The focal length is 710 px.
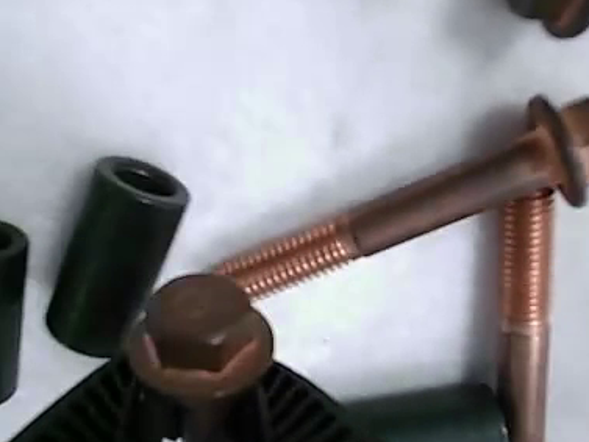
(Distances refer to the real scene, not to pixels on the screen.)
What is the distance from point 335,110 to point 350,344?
5.3 centimetres

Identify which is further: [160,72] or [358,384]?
[358,384]

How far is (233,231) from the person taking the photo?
13.3cm

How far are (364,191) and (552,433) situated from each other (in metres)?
0.076

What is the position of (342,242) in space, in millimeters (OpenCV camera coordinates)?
(9, 4, 137)

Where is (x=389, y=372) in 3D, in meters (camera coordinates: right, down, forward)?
(0.021, 0.033, 0.155)

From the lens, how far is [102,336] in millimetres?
131

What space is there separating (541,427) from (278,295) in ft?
0.209

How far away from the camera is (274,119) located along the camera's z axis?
0.124m

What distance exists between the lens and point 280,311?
0.147 m

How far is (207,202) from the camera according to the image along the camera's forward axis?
0.427 ft

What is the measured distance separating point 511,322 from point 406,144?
0.047 meters

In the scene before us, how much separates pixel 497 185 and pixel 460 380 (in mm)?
50

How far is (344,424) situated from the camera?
0.106m

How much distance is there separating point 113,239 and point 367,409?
0.070 metres

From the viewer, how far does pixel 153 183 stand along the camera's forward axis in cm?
12.7

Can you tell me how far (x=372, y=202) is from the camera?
138mm

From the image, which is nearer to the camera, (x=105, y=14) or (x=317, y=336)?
(x=105, y=14)

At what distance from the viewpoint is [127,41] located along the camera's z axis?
4.62 inches

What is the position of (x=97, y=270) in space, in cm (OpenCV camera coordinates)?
(-3.6, 0.9, 12.6)

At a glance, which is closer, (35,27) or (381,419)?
(35,27)
